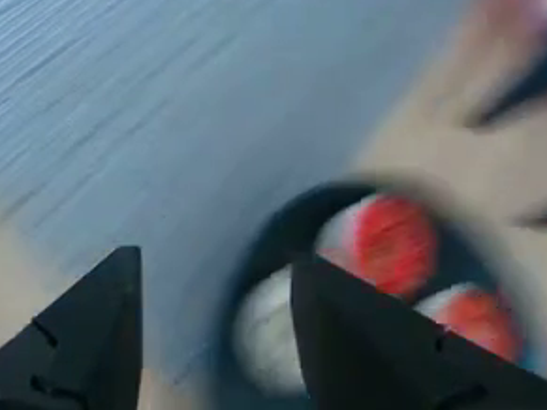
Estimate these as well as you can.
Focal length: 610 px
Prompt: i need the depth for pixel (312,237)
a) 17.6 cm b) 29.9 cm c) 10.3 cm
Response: b) 29.9 cm

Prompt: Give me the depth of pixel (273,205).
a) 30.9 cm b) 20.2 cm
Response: a) 30.9 cm

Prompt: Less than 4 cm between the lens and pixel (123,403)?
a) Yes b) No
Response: b) No

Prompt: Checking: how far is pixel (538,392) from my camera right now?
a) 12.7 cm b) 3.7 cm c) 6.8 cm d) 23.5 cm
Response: c) 6.8 cm

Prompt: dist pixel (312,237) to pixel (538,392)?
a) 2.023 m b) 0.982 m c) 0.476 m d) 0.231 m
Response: d) 0.231 m

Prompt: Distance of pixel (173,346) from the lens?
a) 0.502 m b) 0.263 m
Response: b) 0.263 m

